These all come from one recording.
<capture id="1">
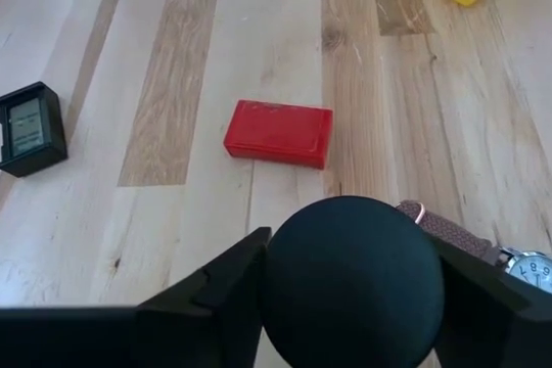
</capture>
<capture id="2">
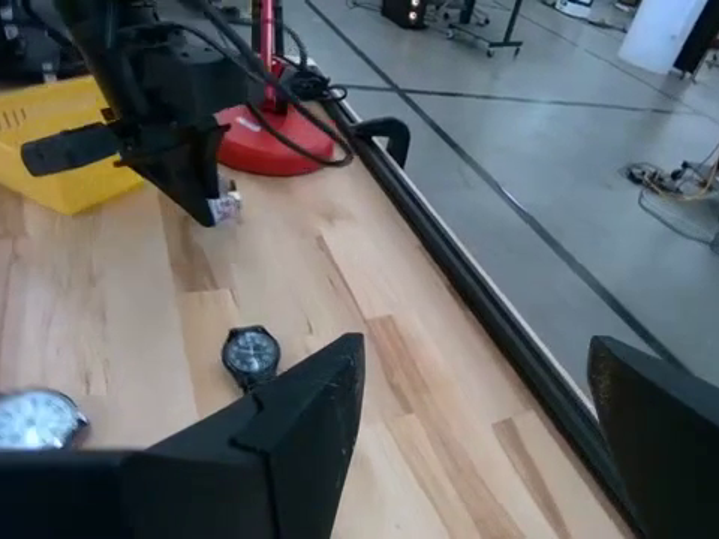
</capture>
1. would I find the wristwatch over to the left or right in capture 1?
right
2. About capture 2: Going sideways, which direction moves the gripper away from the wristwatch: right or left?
right
